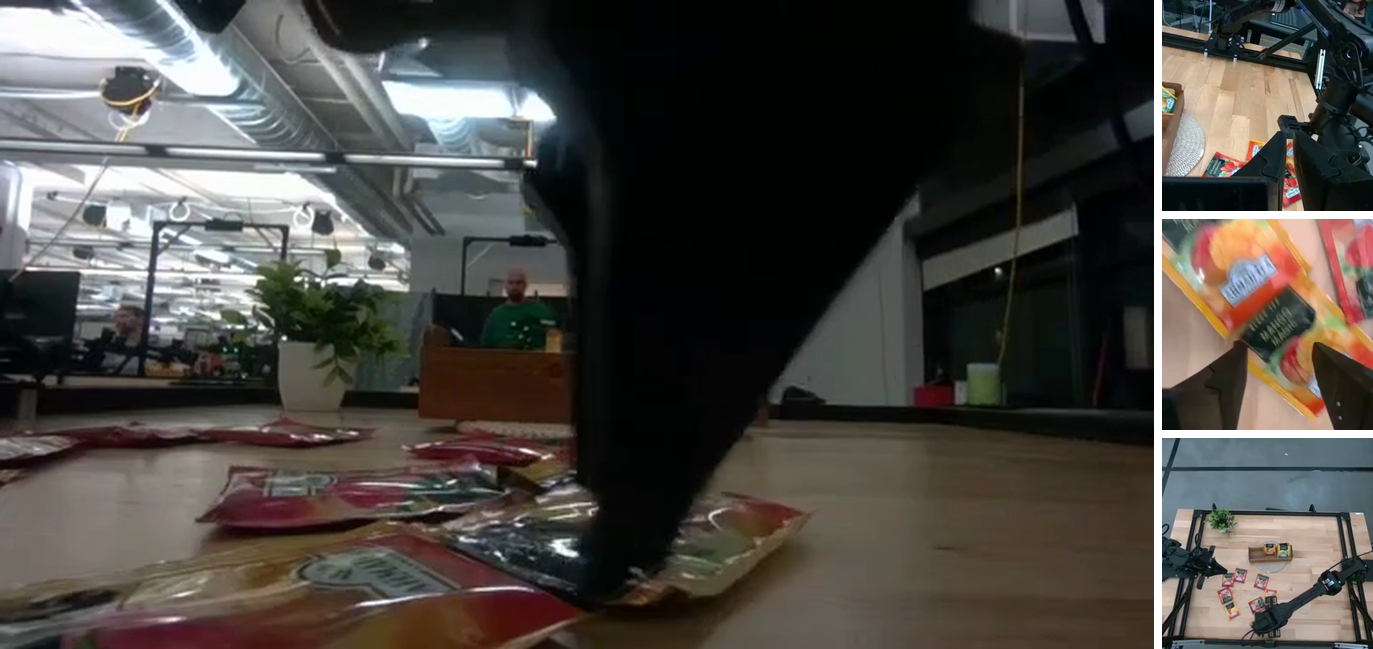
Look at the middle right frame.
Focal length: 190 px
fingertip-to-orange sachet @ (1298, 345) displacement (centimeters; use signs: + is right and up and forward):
+1, +0, +1
